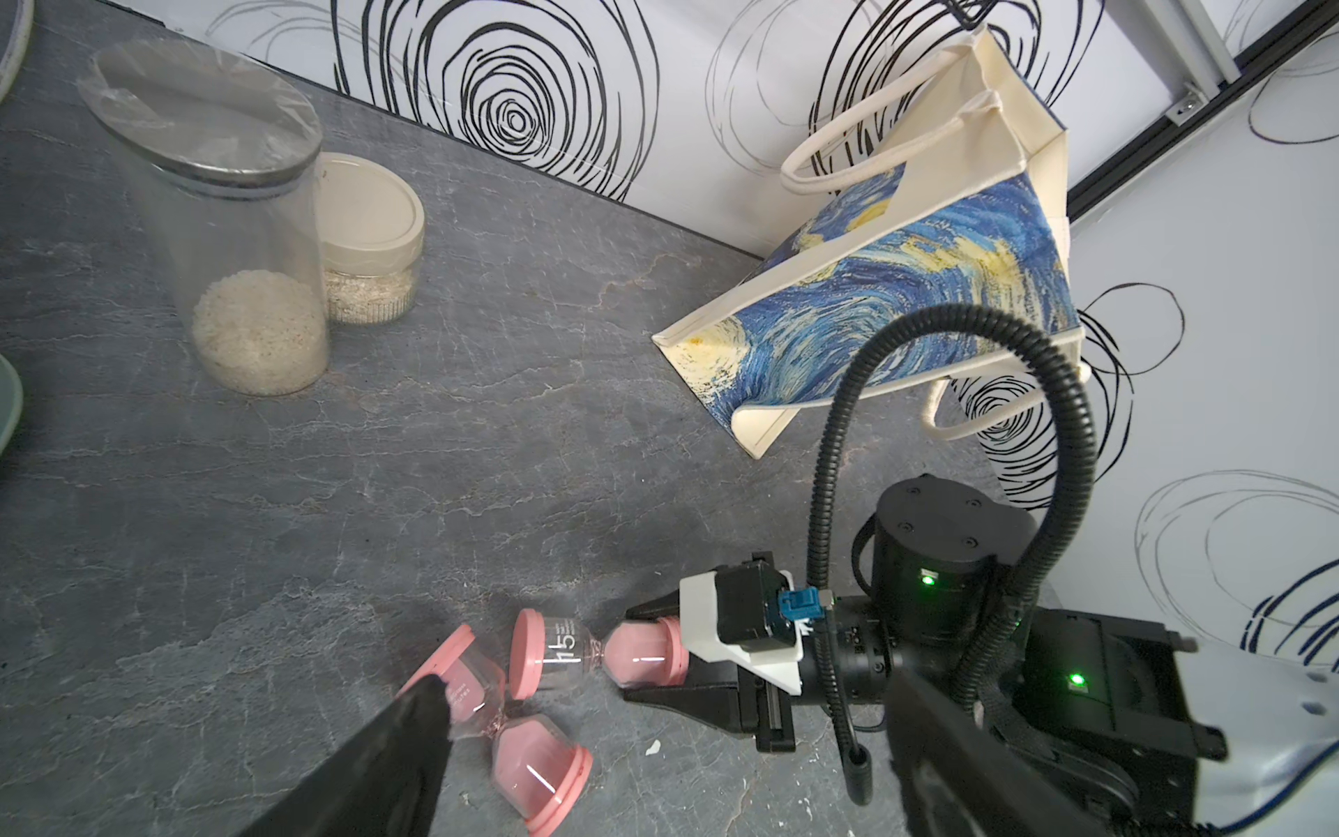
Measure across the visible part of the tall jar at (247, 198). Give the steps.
Actual size ≈ 7.5 cm
Endpoints: (151, 242), (312, 170)
Size in pixels = √((312 - 151)² + (242 - 170)²) = 176 px
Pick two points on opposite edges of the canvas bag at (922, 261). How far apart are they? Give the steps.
Actual size ≈ 40.5 cm
Endpoints: (705, 406), (1067, 166)
Size in pixels = √((1067 - 705)² + (406 - 166)²) = 434 px
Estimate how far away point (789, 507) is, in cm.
46.1
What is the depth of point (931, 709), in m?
0.080
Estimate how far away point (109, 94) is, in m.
0.165
